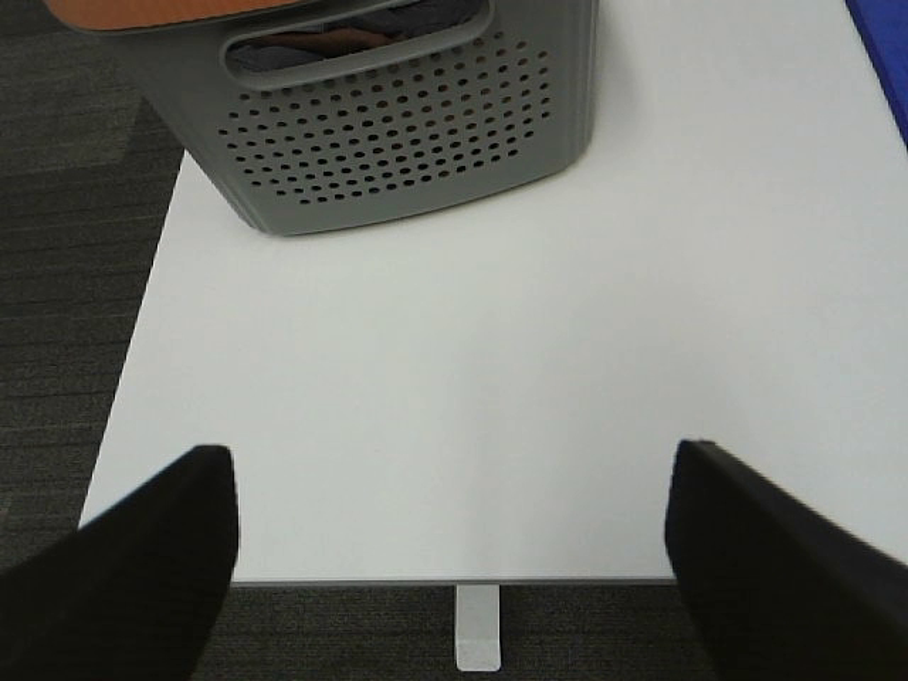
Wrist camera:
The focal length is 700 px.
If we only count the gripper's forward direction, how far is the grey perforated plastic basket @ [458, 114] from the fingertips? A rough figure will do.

27 centimeters.

